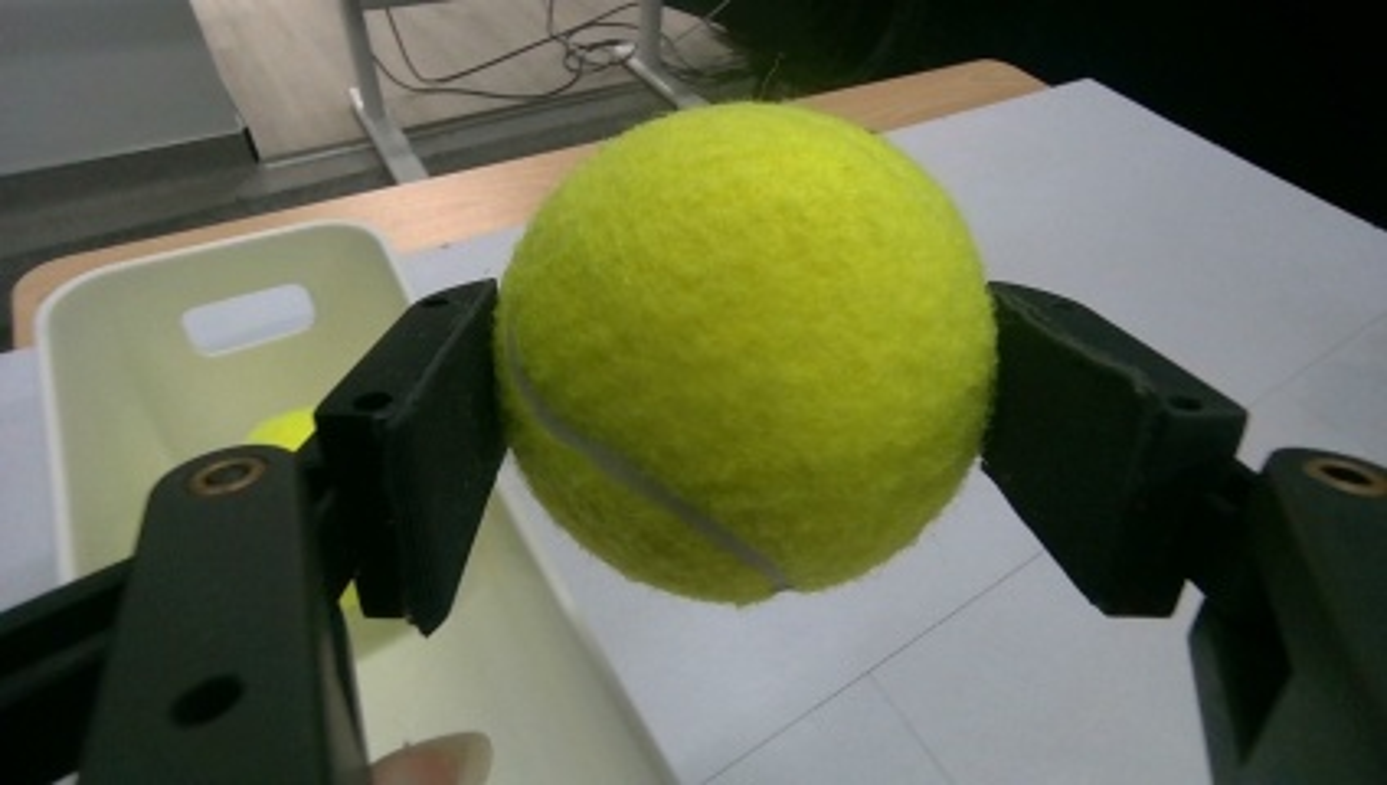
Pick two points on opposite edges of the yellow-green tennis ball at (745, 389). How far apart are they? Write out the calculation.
Real span ≈ 5.4 cm
Edges: (745, 106), (745, 600)
Apparent span = 600 - 106 = 494 px
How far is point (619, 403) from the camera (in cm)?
6.8
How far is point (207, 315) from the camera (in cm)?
33.4
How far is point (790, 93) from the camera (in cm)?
207.8
